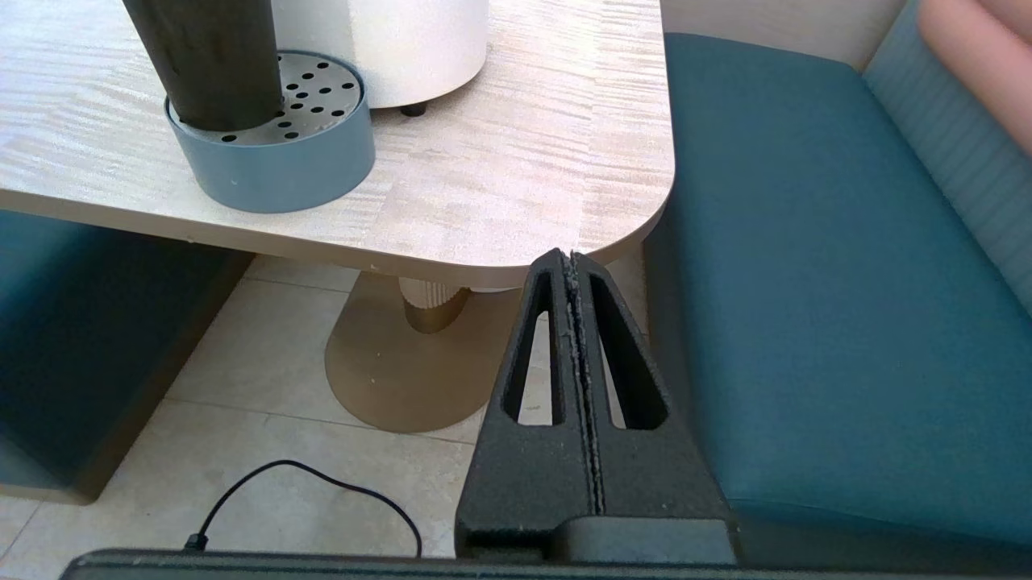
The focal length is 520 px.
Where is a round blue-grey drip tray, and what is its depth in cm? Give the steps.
Location: (280, 166)
Edge pixels: (194, 172), (366, 101)
Span in pixels = √((366 - 194)² + (172 - 101)²) = 186 px
Real span ≈ 11.2 cm
Distance from the camera = focal length × real span / span in pixels = 520 × 11.2 / 186 = 31.3 cm
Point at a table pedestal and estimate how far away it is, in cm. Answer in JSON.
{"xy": [409, 377], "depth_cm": 109.4}
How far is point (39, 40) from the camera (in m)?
0.458
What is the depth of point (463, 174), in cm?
37.2
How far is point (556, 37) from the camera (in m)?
0.533
